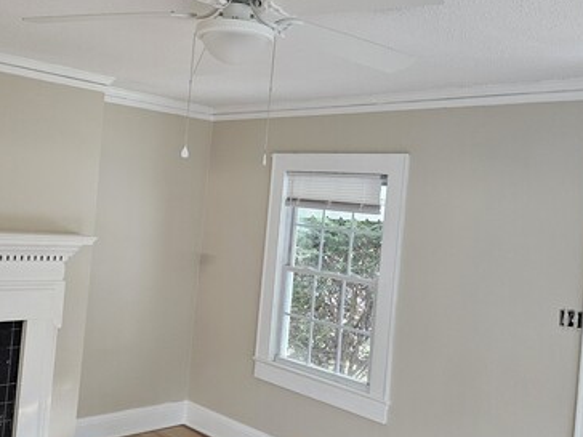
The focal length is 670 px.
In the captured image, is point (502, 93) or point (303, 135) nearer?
point (502, 93)

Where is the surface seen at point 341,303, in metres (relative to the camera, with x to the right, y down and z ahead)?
(0.31, 0.53, 4.25)

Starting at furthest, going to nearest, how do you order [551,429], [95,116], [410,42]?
1. [95,116]
2. [551,429]
3. [410,42]

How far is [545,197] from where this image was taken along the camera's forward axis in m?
3.33

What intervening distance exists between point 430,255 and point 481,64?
116 centimetres

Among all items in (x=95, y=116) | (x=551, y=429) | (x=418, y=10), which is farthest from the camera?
(x=95, y=116)

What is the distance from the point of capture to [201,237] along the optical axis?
510cm

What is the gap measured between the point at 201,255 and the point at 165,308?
0.48m

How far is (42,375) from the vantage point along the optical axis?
3.79m

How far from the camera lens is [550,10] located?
218cm

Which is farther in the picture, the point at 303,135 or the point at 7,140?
the point at 303,135

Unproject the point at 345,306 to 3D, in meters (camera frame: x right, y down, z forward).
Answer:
(0.33, 0.55, 4.24)

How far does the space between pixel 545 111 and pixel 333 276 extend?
1625 millimetres

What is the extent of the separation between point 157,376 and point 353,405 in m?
1.61

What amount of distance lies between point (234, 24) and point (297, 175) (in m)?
2.77

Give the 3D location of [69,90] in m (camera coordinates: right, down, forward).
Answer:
(-1.31, -0.75, 3.87)

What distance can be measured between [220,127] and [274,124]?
0.59 m

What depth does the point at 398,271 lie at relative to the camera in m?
3.89

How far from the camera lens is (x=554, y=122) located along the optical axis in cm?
330

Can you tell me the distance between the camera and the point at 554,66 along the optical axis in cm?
295

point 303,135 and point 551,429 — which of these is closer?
point 551,429

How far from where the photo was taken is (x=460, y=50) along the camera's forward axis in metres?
2.79

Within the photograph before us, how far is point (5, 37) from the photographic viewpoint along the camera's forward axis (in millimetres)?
3118
